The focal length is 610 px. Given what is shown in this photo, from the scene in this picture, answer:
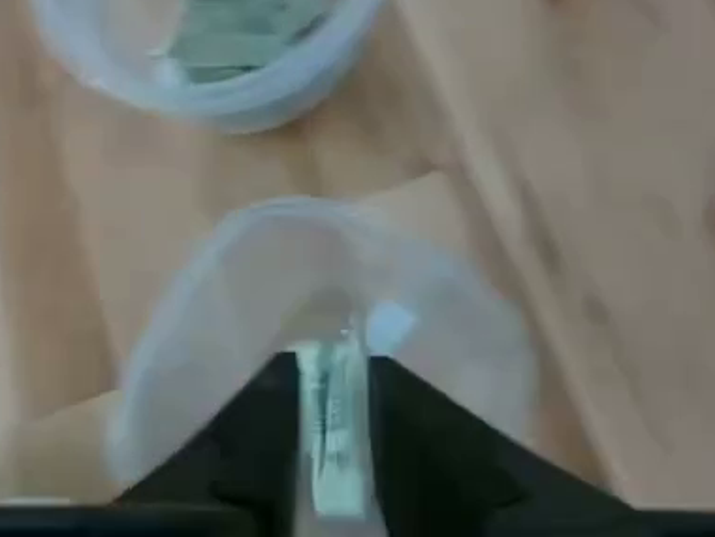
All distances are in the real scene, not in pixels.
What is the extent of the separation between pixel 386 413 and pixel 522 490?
28mm

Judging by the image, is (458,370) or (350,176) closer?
(458,370)

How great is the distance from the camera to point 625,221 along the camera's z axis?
0.654 ft

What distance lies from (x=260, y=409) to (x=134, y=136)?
0.569 ft

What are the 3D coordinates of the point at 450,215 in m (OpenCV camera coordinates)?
(0.029, -0.017, 0.205)

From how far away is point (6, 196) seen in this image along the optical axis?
8.70 inches

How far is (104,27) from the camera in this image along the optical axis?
0.177 metres

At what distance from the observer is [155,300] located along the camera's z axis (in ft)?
0.678

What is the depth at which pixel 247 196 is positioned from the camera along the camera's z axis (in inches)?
8.36

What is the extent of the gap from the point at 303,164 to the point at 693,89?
0.127 metres

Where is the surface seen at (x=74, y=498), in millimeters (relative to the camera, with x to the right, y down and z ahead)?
(-96, 78, 193)

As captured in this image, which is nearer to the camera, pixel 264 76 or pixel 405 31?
pixel 264 76

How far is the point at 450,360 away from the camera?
191 millimetres

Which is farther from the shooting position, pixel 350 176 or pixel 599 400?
pixel 350 176

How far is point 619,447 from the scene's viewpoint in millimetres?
185

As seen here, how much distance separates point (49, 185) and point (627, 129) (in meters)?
0.203

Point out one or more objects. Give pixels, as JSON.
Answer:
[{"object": "small clear bin", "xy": [187, 345]}, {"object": "pale green-and-white packet", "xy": [333, 445]}]

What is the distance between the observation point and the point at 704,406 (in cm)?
18.6
